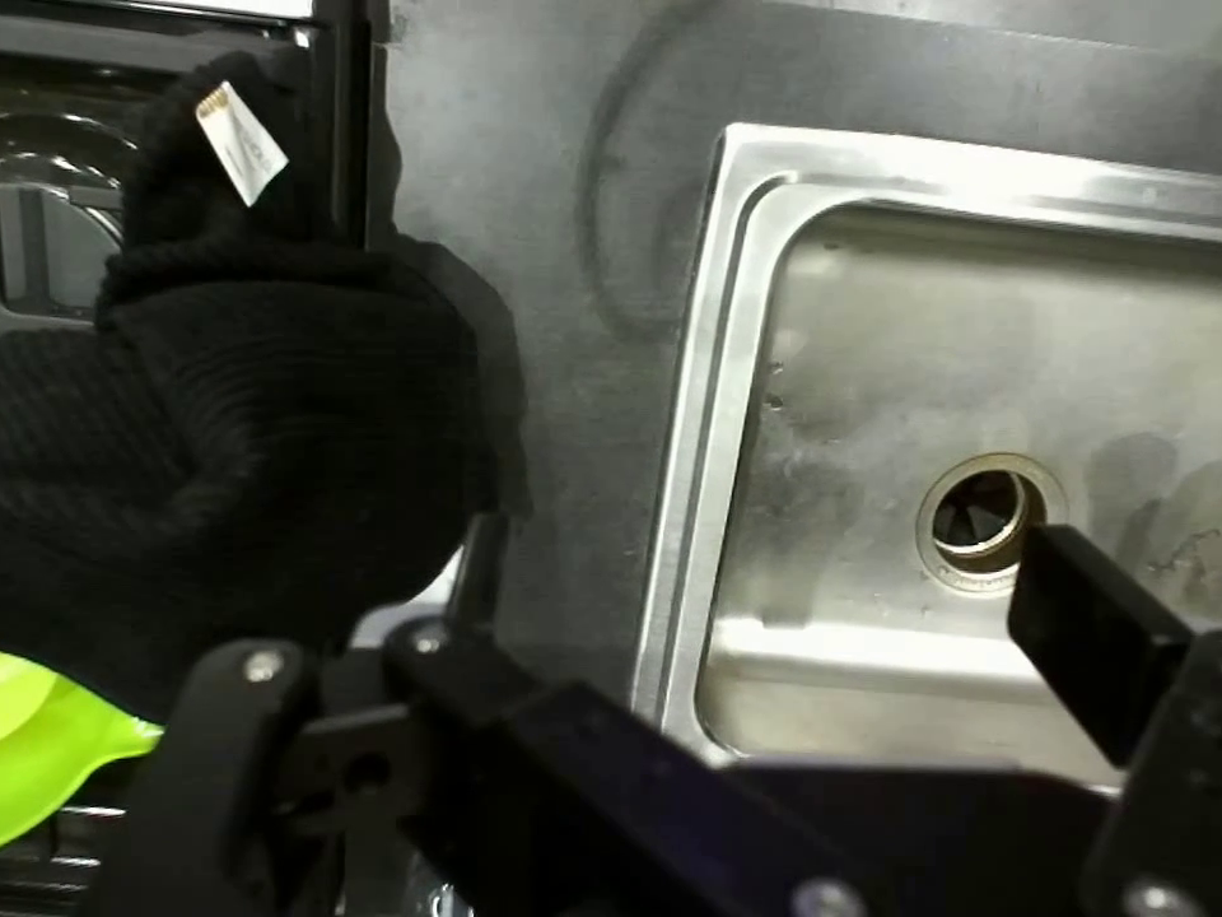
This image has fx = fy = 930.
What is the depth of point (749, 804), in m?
0.078
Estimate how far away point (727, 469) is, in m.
0.552
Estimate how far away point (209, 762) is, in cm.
9.1
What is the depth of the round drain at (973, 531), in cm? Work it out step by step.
Real size ≈ 11.5 cm
Edges: (939, 579), (1028, 459)
Size in the image = sqrt((1028 - 939)^2 + (579 - 459)^2) = 149 px
Distance = focal length * real size / size in the image = 930 * 11.5 / 149 = 71.8 cm
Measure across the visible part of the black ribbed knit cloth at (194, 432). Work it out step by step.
Real size ≈ 16.9 cm
Edges: (70, 333), (400, 599)
Size in the image = sqrt((400 - 70)^2 + (599 - 333)^2) = 424 px
